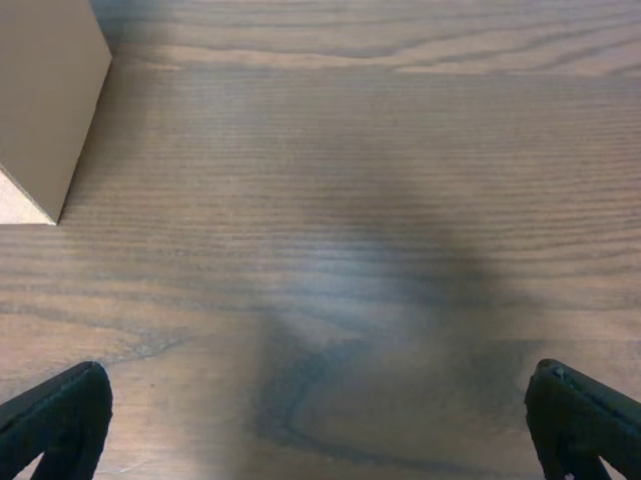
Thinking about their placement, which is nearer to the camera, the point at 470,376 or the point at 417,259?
the point at 470,376

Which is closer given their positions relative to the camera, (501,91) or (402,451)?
(402,451)

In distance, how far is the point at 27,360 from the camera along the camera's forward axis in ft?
0.603

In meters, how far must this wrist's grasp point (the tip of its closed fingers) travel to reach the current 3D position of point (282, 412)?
0.091

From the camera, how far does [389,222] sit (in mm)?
224

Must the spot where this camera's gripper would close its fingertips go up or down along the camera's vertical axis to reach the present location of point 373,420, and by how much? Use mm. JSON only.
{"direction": "down", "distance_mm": 39}

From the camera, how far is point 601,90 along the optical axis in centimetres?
28.0

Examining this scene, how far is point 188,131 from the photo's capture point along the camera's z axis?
0.827 ft

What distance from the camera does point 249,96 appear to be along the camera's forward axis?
0.267 m

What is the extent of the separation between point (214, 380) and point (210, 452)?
0.091 ft

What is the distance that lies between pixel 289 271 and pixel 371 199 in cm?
6.0

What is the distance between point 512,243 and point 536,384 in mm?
141

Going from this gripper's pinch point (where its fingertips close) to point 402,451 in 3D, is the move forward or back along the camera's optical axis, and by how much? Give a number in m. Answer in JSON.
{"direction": "forward", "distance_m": 0.076}

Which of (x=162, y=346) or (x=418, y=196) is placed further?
(x=418, y=196)

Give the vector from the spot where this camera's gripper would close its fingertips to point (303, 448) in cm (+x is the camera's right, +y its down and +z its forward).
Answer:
(-0.5, 4.8, 7.6)

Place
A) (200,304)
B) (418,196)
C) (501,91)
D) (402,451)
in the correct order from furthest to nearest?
(501,91) > (418,196) > (200,304) > (402,451)

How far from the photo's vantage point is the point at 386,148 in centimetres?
24.9

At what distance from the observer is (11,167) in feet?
0.603

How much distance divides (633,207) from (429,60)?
0.496ft

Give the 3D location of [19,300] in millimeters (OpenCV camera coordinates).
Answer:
(-139, 28, 197)

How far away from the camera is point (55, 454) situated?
0.083m

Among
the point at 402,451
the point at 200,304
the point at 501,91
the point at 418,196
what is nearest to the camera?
the point at 402,451

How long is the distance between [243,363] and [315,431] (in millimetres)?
41

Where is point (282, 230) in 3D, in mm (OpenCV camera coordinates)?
(-19, -5, 220)

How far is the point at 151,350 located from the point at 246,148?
0.120 metres

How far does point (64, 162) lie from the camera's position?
0.225m

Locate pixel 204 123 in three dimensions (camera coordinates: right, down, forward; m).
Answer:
(-0.068, -0.069, 0.255)
